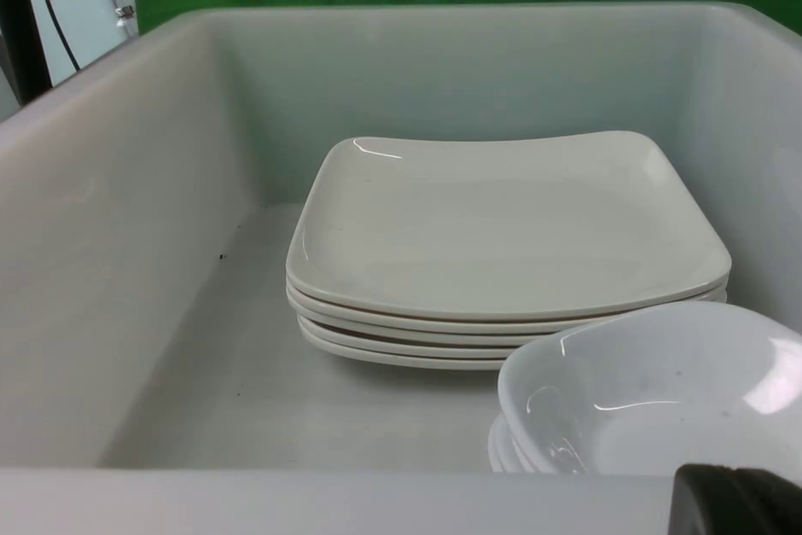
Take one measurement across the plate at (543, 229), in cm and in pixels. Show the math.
True size ≈ 23.2 cm
Edge pixels: (295, 233), (708, 223)
Apparent size = √((708 − 295)² + (233 − 223)²) = 413 px
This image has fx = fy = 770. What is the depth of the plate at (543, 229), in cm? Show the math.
Distance from the camera = focal length × true size ÷ apparent size = 770 × 23.2 ÷ 413 = 43.3 cm
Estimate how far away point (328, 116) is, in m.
0.583
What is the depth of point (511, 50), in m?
0.555
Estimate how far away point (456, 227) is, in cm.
46.2
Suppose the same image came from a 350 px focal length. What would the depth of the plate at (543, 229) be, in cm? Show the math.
Distance from the camera = focal length × true size ÷ apparent size = 350 × 23.2 ÷ 413 = 19.7 cm
